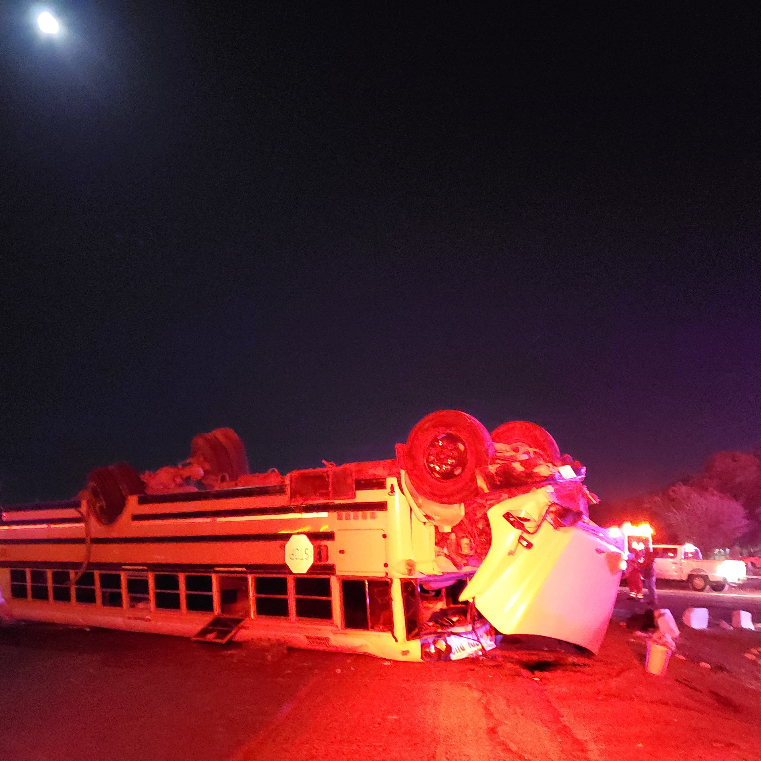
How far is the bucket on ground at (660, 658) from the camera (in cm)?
714.5
